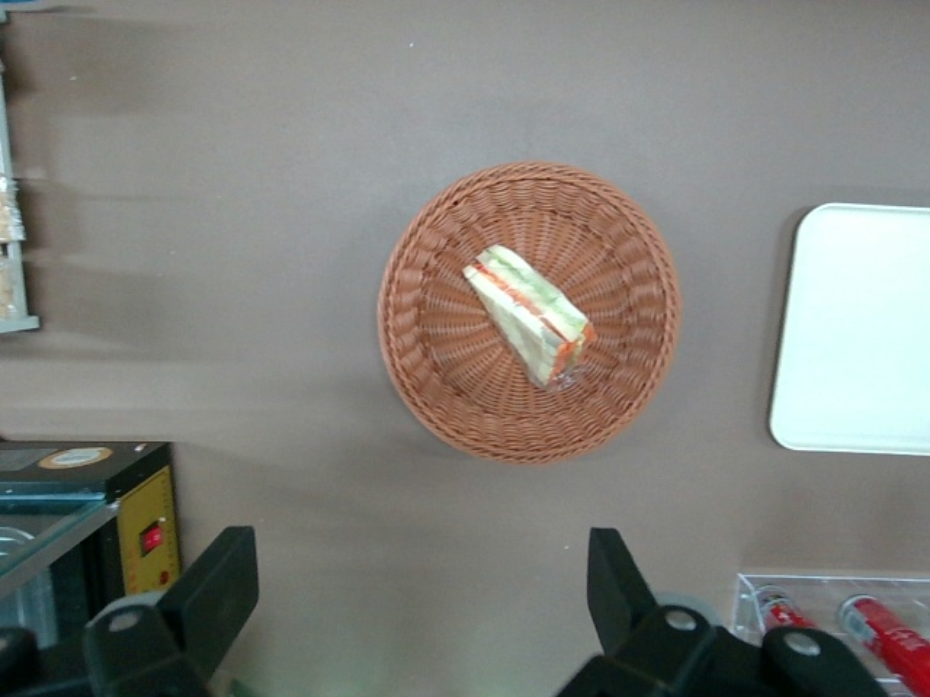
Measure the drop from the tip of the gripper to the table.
44.7 cm.
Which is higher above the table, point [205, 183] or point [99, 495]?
Point [99, 495].
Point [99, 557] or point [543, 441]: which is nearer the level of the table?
Point [543, 441].
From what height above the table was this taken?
60.0 cm.
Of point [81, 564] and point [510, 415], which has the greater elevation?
Point [81, 564].
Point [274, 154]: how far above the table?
0.0 cm.
